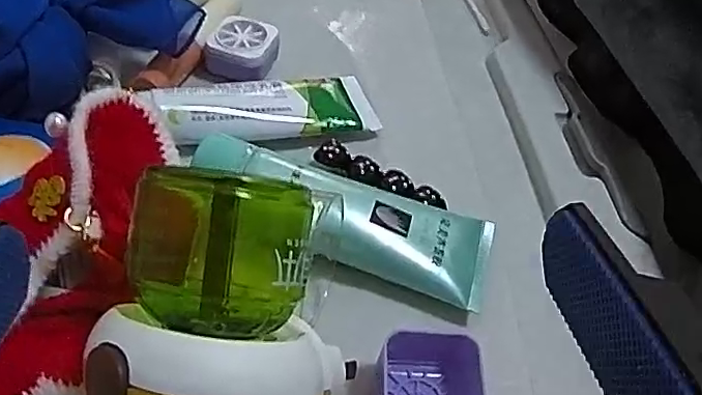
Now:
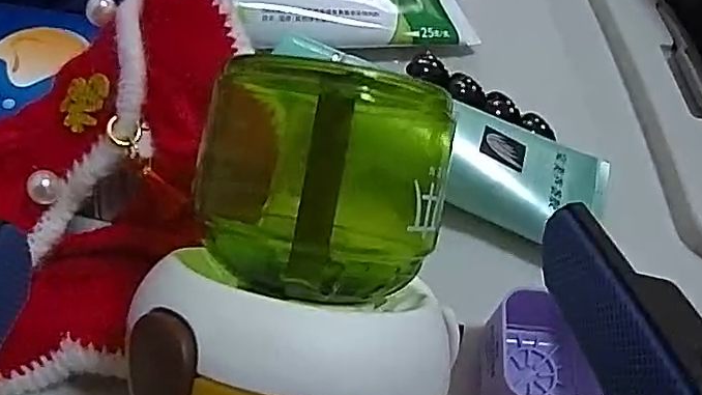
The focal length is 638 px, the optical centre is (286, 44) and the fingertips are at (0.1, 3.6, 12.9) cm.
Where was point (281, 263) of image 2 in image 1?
[192, 310]
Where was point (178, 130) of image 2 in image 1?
[120, 216]
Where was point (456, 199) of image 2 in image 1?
[351, 261]
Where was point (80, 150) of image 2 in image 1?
[45, 234]
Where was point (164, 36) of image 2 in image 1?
[104, 146]
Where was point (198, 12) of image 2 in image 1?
[131, 125]
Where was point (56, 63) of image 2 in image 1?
[24, 166]
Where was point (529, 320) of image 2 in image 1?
[417, 357]
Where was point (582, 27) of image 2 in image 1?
[482, 103]
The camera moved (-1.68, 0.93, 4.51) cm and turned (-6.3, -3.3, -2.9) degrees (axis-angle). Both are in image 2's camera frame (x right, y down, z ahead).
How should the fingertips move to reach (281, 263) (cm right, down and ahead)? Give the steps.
Same point in image 1: (192, 310)
Lens distortion: too large to triangulate
Estimated depth ≈ 9.8 cm
Right of the camera = (x − centre x) × depth ÷ focal length = (281 − 286) × 9.8 ÷ 638 = -0.1 cm
Down from the camera = (y − centre y) × depth ÷ focal length = (263 − 44) × 9.8 ÷ 638 = 3.4 cm
Offset = (right, down, depth) − fingertips = (-0.1, 3.4, 9.8) − (0.1, 3.6, 12.9) = (-0.2, -0.2, -3.1) cm
Is that point where the fingertips would close? maybe
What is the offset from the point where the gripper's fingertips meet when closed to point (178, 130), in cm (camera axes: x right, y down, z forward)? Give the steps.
Same point in image 1: (120, 216)
Lens distortion: too large to triangulate
Estimated depth ≈ 14.3 cm
Right of the camera = (x − centre x) × depth ÷ focal length = (178 − 286) × 14.3 ÷ 638 = -2.4 cm
Down from the camera = (y − centre y) × depth ÷ focal length = (130 − 44) × 14.3 ÷ 638 = 1.9 cm
Offset = (right, down, depth) − fingertips = (-2.4, 1.9, 14.3) − (0.1, 3.6, 12.9) = (-2.5, -1.7, 1.4) cm
Is that point where the fingertips would close? no
